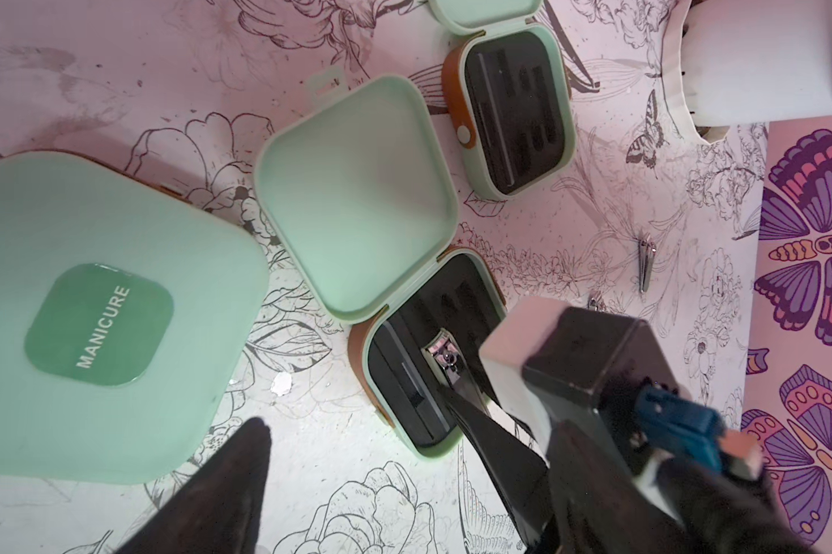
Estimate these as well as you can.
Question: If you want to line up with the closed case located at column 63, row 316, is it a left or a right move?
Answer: left

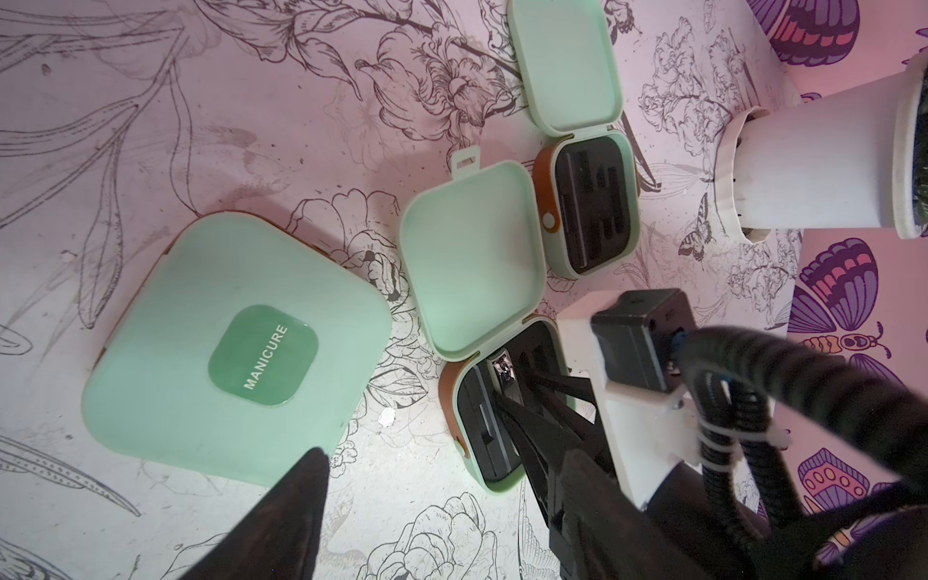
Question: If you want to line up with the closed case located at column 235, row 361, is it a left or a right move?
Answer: left

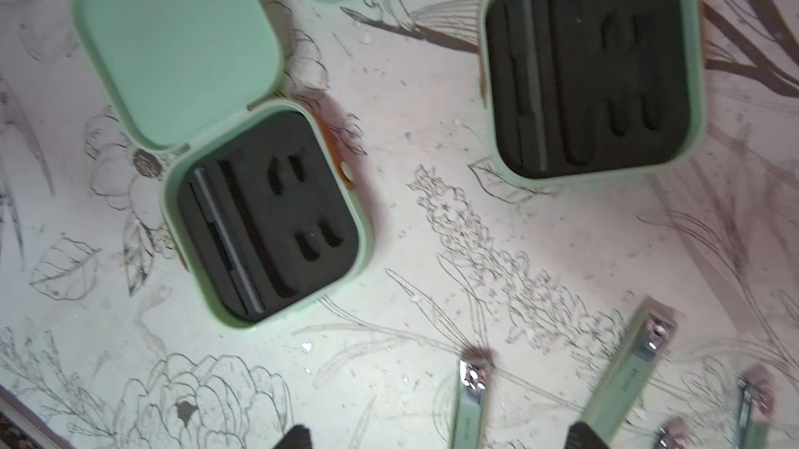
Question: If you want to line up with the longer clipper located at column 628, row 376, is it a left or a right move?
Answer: right

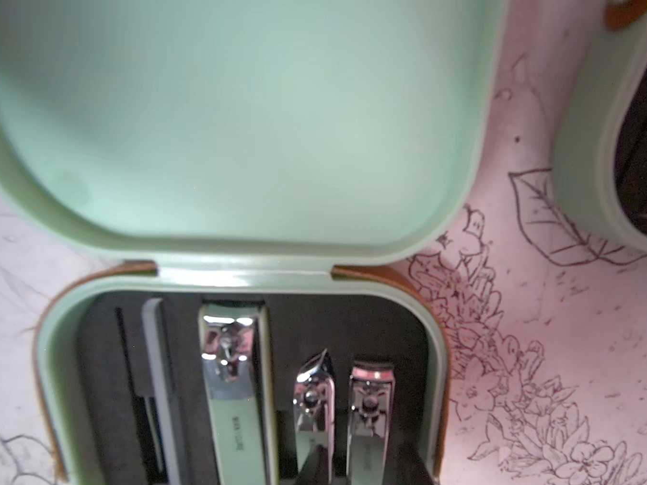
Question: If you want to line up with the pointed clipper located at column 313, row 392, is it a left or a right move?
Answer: left

